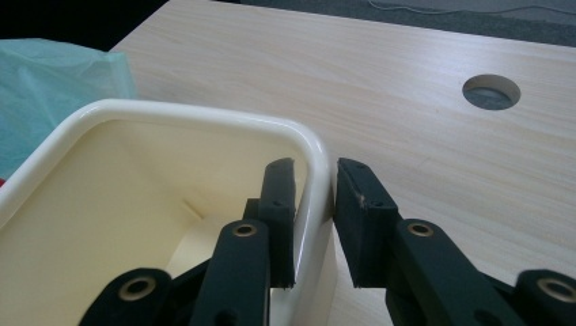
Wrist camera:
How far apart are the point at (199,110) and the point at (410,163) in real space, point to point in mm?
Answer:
The point at (410,163) lies at a distance from the point at (199,110) of about 198 mm.
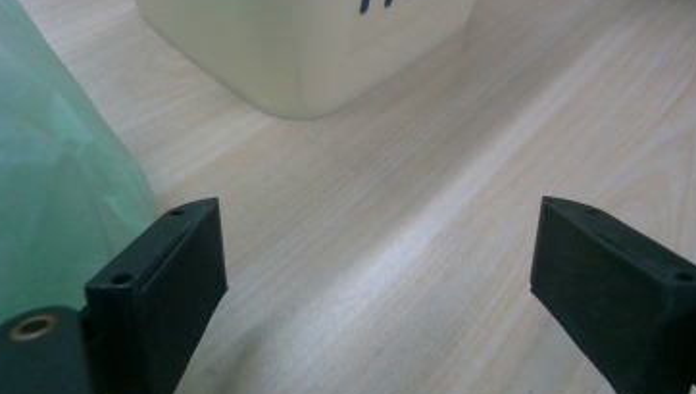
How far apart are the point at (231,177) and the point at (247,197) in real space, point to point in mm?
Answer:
The point at (247,197) lies at a distance from the point at (231,177) of about 11 mm.
